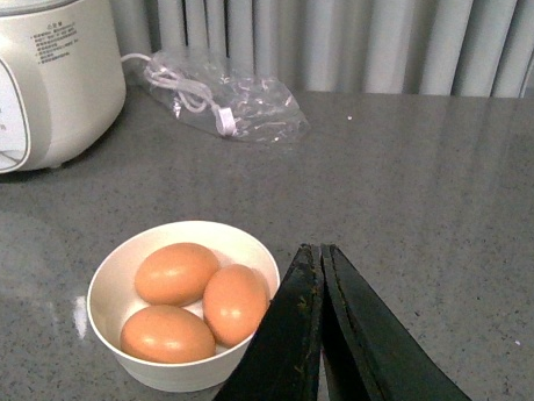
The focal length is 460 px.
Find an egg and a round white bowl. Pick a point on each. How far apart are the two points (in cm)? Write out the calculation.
Egg: pixel (172, 277), depth ~ 30.9 cm
Round white bowl: pixel (113, 300), depth ~ 30.6 cm
Difference in the image plane ~ 4.2 cm
Depth difference = 30.9 - 30.6 = 0.3 cm
Straight-line distance = sqrt(difference in the image plane**2 + depth difference**2) = sqrt(4.2**2 + 0.3**2) = 4.2 cm
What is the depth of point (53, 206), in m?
0.435
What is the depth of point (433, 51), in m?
0.666
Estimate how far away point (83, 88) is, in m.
0.458
